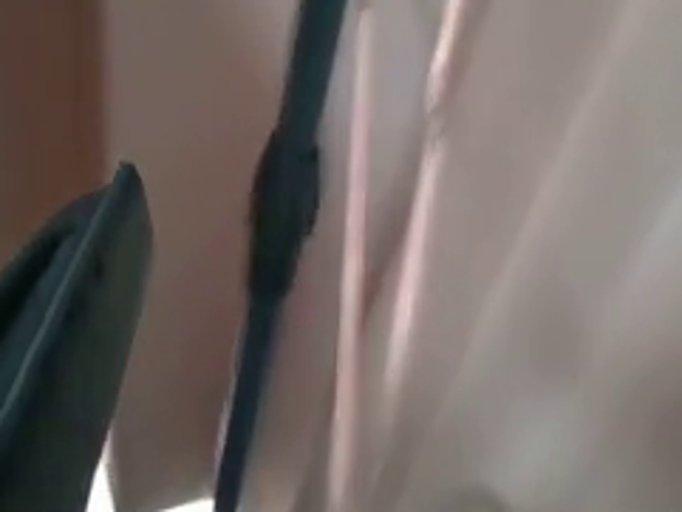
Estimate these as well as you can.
> Calculate the distance from the spot at pixel (615, 21) to the spot at pixel (191, 4). (in cm)
It's about 26.3 cm.
> Distance between the spot at pixel (640, 94) and the spot at pixel (176, 55) please
(in cm)
30.4 cm or so.
> How far is the spot at pixel (191, 4) from me, looking through this camera, in cm?
It's about 58.1 cm away.
> Please tell me the depth of the spot at pixel (640, 94) as seen from the camera. (in cm)
57.8 cm or so.
